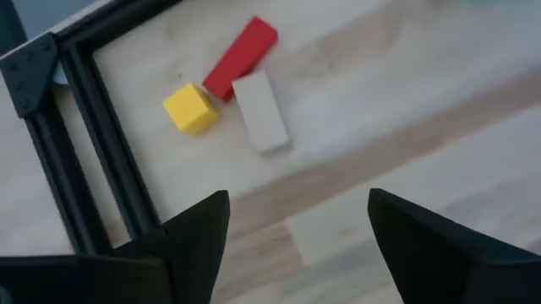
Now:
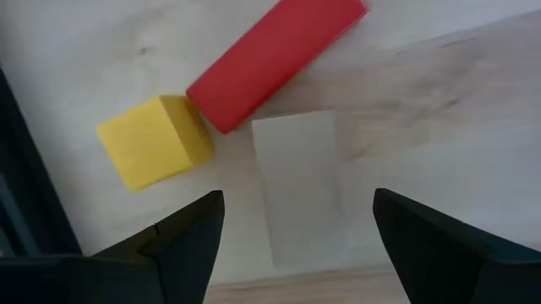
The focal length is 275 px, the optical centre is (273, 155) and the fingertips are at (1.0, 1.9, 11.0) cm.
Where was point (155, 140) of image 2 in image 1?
[191, 103]
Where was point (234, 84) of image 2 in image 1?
[225, 74]
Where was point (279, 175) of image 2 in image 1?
[250, 108]
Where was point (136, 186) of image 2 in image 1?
[182, 126]
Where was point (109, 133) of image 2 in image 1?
[169, 104]
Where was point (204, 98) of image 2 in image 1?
[212, 84]
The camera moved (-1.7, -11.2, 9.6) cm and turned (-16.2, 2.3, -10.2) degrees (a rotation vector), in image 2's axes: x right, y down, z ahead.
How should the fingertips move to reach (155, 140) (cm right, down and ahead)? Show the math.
Match in image 1: (191, 103)
Lens distortion: small
Corrected for the turn = (191, 103) rotated by (16.2, -2.3, 10.2) degrees = (188, -3)
Disparity in y = -3 - 140 = -143 px
Pixels from centre = -3 - 155 = -158 px
Depth = (focal length * move down - pixels from centre * move ahead) / disparity = (275 * (-11.2) - (-158) * 9.6) / (-143) = (-3080 - (-1516.8)) / (-143) = -1563.2 / (-143) = 10.9 cm
Right of the camera = (x - centre x) * depth / focal length = (155 - 273) * 10.9 / 275 = -4.7 cm
Down from the camera = (y - centre y) * depth / focal length = (140 - 155) * 10.9 / 275 = -0.6 cm
Offset = (right, down, depth) - fingertips = (-4.7, -0.6, 10.9) - (1.0, 1.9, 11.0) = (-5.7, -2.5, -0.1) cm
Between the fingers? no
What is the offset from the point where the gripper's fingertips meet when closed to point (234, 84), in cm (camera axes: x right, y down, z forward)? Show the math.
Match in image 1: (225, 74)
Lens distortion: small
Corrected for the turn = (225, 74) rotated by (16.2, -2.3, 10.2) degrees = (231, -32)
Disparity in y = -32 - 84 = -116 px
Pixels from centre = -32 - 155 = -187 px
Depth = (focal length * move down - pixels from centre * move ahead) / disparity = (275 * (-11.2) - (-187) * 9.6) / (-116) = (-3080 - (-1795.2)) / (-116) = -1284.8 / (-116) = 11.1 cm
Right of the camera = (x - centre x) * depth / focal length = (234 - 273) * 11.1 / 275 = -1.6 cm
Down from the camera = (y - centre y) * depth / focal length = (84 - 155) * 11.1 / 275 = -2.9 cm
Offset = (right, down, depth) - fingertips = (-1.6, -2.9, 11.1) - (1.0, 1.9, 11.0) = (-2.6, -4.8, 0.1) cm
Between the fingers? no
